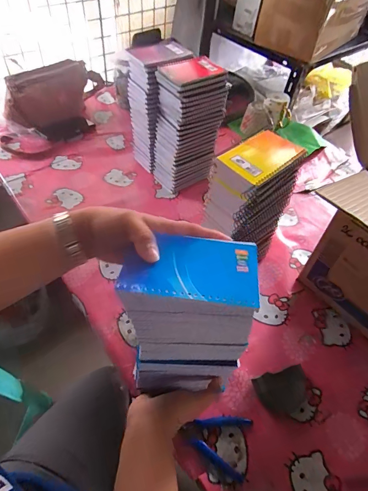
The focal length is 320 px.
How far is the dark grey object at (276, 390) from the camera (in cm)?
54.8
